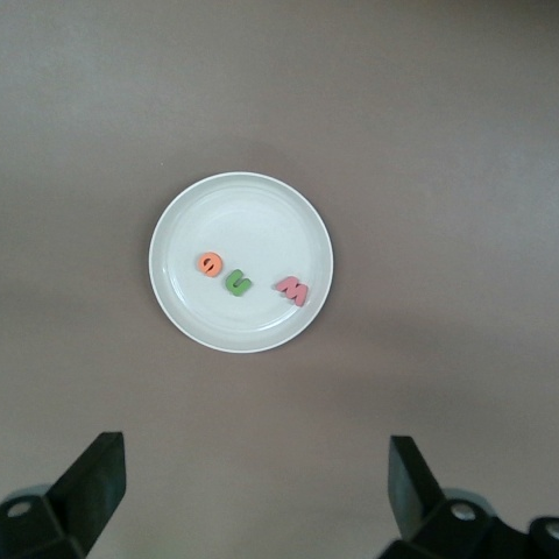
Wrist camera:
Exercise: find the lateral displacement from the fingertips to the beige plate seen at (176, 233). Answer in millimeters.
110 mm to the left
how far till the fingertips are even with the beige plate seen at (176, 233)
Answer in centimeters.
34 cm
